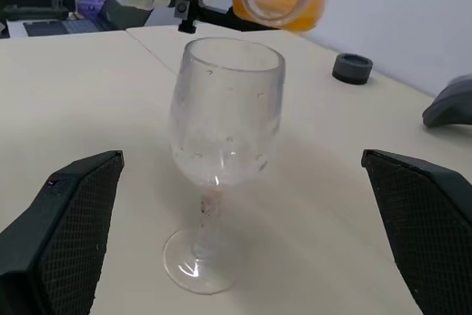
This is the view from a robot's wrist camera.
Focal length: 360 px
How far from the camera would you say the small dark round cap is? Answer: 0.602 m
Does a 0.1 m opening suffice to grasp the small dark round cap across its width? Answer: Yes
